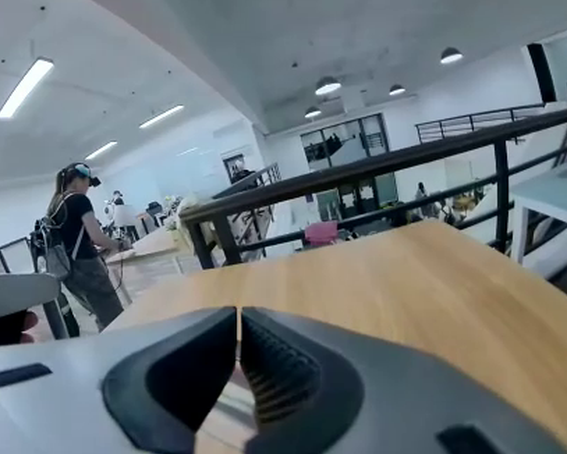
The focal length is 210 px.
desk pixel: (x=413, y=288)
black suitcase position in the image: not in frame
